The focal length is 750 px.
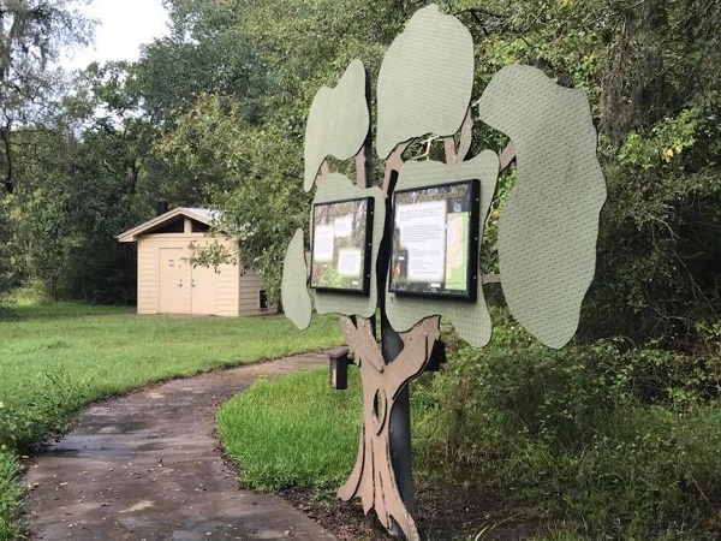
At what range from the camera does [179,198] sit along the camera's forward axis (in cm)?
3162

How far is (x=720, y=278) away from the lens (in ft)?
24.1

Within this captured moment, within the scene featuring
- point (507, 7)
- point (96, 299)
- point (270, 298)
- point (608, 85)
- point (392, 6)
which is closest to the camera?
point (608, 85)

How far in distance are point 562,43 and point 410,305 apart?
9.16 ft

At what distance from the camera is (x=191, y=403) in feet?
29.9

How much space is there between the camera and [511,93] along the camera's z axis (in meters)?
3.58

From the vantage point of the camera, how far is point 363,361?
187 inches

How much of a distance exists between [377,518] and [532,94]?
110 inches

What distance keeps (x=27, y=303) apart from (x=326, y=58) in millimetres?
26591

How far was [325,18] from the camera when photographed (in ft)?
30.8

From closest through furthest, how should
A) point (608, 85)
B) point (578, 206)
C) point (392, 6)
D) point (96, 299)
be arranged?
point (578, 206) → point (608, 85) → point (392, 6) → point (96, 299)

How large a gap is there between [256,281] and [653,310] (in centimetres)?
1758

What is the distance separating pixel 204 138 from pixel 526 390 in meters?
5.96

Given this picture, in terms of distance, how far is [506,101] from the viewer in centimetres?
360

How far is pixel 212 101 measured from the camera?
403 inches

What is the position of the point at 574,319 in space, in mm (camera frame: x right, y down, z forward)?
(903, 205, 3168)

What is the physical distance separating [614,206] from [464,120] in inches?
89.5

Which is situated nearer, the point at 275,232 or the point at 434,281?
the point at 434,281

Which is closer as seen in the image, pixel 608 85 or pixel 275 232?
pixel 608 85

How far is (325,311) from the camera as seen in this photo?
502 centimetres

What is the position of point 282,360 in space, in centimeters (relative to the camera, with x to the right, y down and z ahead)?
(-137, 158, 1329)

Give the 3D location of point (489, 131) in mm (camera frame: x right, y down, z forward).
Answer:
(1105, -1187, 6438)

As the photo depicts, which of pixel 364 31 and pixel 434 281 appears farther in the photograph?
pixel 364 31
